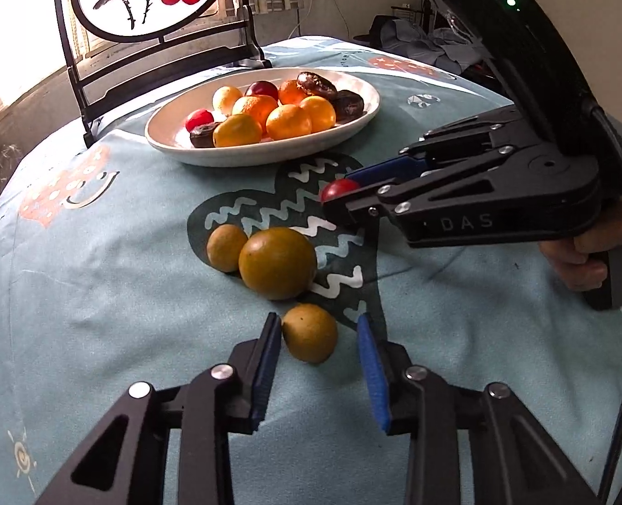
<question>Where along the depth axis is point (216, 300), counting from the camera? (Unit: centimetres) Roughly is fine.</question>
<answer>I'd say 15 centimetres.</answer>
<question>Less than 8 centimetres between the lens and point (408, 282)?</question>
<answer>No.</answer>
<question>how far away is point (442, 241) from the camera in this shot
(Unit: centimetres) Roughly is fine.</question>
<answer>Roughly 9 centimetres from the viewpoint.</answer>
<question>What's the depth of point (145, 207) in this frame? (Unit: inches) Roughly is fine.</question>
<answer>Around 8 inches.</answer>
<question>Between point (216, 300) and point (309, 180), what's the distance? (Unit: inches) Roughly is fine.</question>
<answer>Approximately 5 inches.</answer>
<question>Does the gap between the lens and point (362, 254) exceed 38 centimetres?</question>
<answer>No.</answer>
